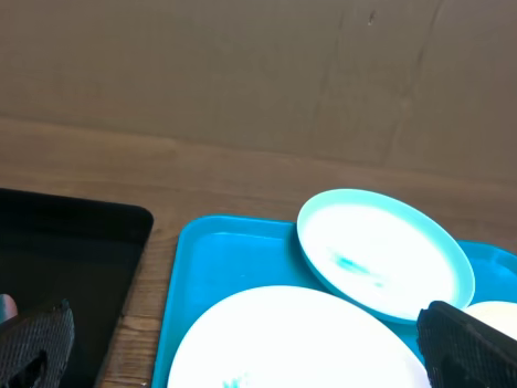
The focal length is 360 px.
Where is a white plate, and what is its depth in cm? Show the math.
Location: (282, 337)
Opposite edges: (185, 337), (396, 337)
Size in pixels = 396 - 185 = 211 px
Actual size ~ 16.7 cm
Depth = focal length * actual size / size in pixels = 360 * 16.7 / 211 = 28.5 cm
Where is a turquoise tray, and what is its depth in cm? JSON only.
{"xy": [240, 254], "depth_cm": 37.3}
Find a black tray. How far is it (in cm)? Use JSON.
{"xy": [45, 249], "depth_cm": 33.4}
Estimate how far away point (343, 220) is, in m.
0.43
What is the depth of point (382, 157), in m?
0.65
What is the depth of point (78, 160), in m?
0.49
